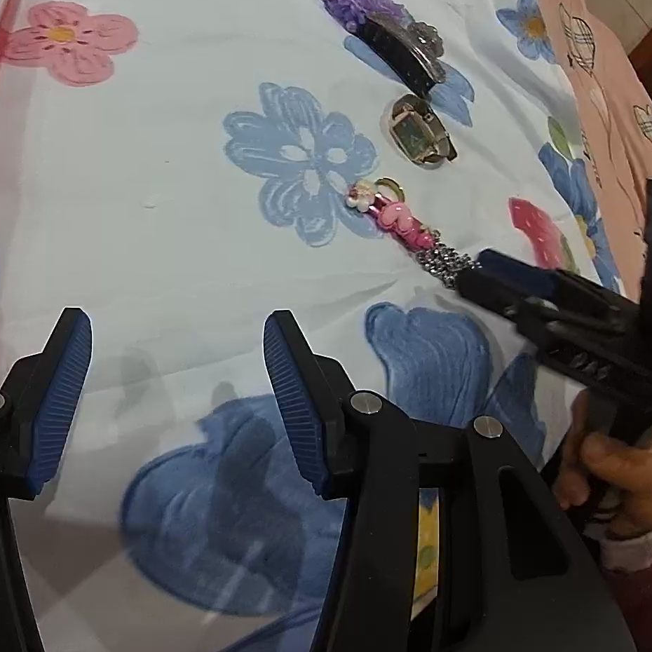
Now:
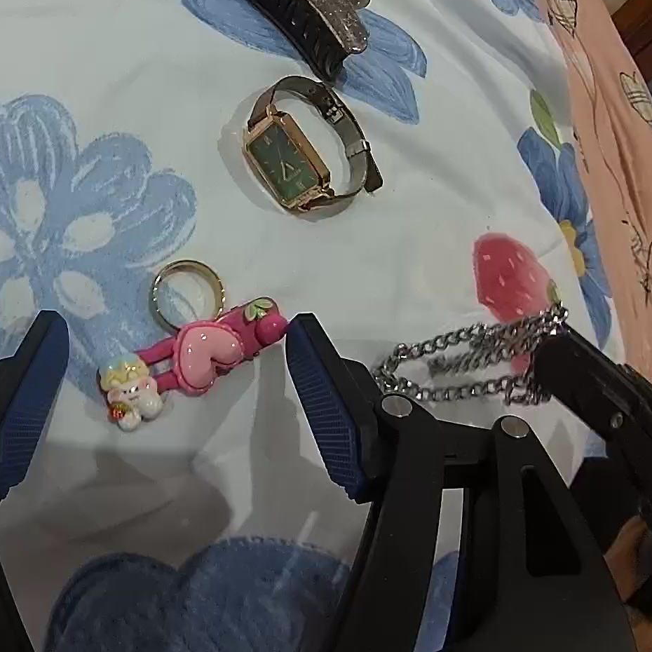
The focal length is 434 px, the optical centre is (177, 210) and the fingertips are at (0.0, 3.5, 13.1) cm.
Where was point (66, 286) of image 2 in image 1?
[332, 177]
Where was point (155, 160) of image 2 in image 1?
[355, 128]
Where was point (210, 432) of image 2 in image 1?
[408, 256]
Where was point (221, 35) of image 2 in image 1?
[370, 68]
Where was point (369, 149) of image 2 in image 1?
[449, 137]
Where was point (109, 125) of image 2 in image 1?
[334, 108]
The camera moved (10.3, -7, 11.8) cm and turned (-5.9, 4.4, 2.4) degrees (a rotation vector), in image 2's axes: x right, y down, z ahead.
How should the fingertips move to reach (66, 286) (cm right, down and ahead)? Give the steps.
In image 1: (332, 177)
Lens distortion: small
Corrected for the turn = (332, 177) rotated by (5.9, -4.4, -2.4) degrees = (295, 127)
Disparity in x = 295 - 66 = 229 px
Pixels from centre = 295 - 177 = 118 px
Depth = (focal length · move right - pixels from centre · move ahead) / disparity = (434 · 10.3 - 118 · 11.8) / 229 = (4470.2 - 1392.4) / 229 = 3077.8 / 229 = 13.4 cm
Right of the camera = (x - centre x) · depth / focal length = (66 - 177) · 13.4 / 434 = -3.4 cm
Down from the camera = (y - centre y) · depth / focal length = (286 - 210) · 13.4 / 434 = 2.3 cm
From the fingertips = (right, down, depth) - fingertips = (-3.4, 2.3, 13.4) - (0.0, 3.5, 13.1) = (-3.4, -1.2, 0.3) cm
Between the fingers? maybe
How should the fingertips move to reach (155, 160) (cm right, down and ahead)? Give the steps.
In image 1: (355, 128)
Lens distortion: too large to triangulate
Depth by eye ≈ 15.1 cm
Right of the camera = (x - centre x) · depth / focal length = (155 - 177) · 15.1 / 434 = -0.8 cm
Down from the camera = (y - centre y) · depth / focal length = (160 - 210) · 15.1 / 434 = -1.7 cm
From the fingertips = (right, down, depth) - fingertips = (-0.8, -1.7, 15.1) - (0.0, 3.5, 13.1) = (-0.8, -5.2, 2.0) cm
Between the fingers? no
